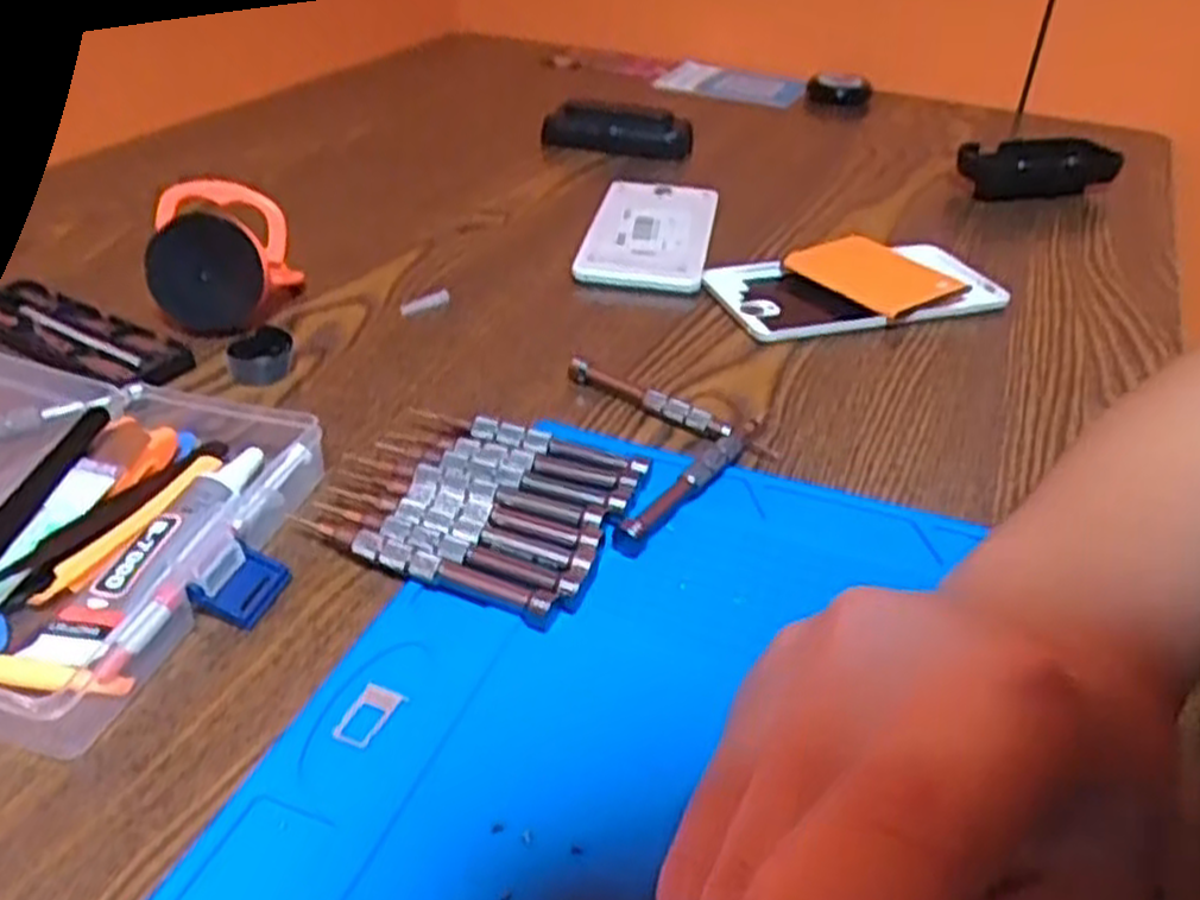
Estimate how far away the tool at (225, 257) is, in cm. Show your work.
Opposite edges: (143, 271), (302, 272)
Real size across the line of sight ≈ 7.9 cm
Apparent size = √((302 - 143)² + (272 - 271)²) = 159 px
Focal length ≈ 950 px
Distance from the camera = focal length · real size / apparent size = 950 · 7.9 / 159 = 47.2 cm
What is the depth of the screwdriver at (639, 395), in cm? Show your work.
Opposite edges: (569, 363), (730, 434)
Real size across the line of sight ≈ 7.7 cm
Apparent size = √((730 - 569)² + (434 - 363)²) = 176 px
Distance from the camera = focal length · real size / apparent size = 950 · 7.7 / 176 = 41.6 cm
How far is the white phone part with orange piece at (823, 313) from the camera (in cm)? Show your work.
Opposite edges: (723, 309), (989, 278)
Real size across the line of sight ≈ 14.4 cm
Apparent size = √((989 - 723)² + (309 - 278)²) = 268 px
Distance from the camera = focal length · real size / apparent size = 950 · 14.4 / 268 = 51.0 cm
